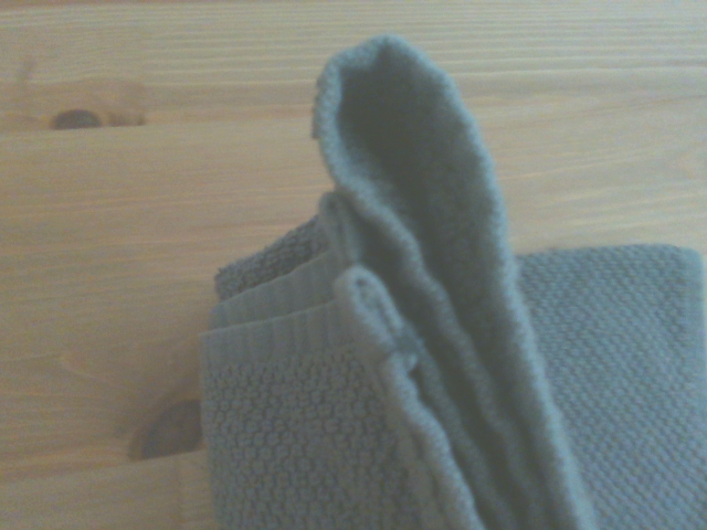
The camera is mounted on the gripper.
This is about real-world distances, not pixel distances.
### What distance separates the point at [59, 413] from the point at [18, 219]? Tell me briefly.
I get 7.9 centimeters.

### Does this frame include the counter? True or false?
true

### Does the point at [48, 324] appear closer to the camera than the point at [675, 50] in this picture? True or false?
true

